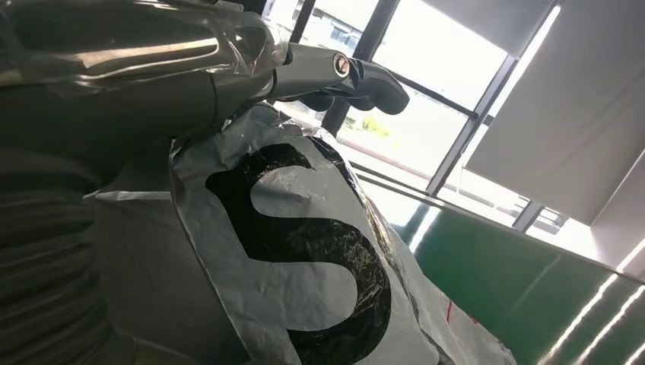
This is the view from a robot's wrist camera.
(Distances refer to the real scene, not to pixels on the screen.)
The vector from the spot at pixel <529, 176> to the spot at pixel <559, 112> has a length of 0.78 m.
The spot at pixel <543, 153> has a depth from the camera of 3.87 m.
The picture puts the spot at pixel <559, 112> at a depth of 3.73 m.
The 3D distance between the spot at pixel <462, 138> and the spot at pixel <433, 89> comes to 0.72 m.
